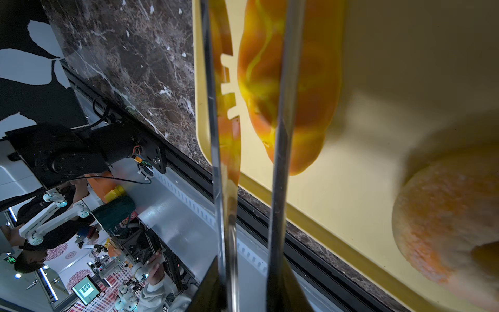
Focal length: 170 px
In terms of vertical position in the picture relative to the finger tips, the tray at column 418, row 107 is further up.
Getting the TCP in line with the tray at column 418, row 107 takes 0.089 metres right and 0.070 metres up.
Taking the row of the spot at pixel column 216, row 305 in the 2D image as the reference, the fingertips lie above it.
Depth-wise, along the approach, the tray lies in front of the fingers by 0.031 metres.
